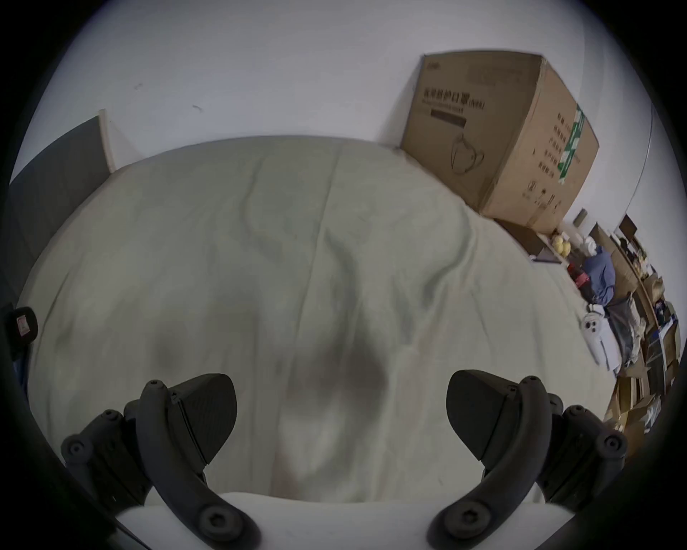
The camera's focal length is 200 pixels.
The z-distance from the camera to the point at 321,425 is 11.1 centimeters.
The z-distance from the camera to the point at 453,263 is 25.5 centimeters.
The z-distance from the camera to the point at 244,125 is 62.8 centimeters.
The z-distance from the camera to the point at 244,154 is 43.1 centimeters.
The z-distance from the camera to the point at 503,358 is 16.5 centimeters.
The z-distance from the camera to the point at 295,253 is 21.4 centimeters.
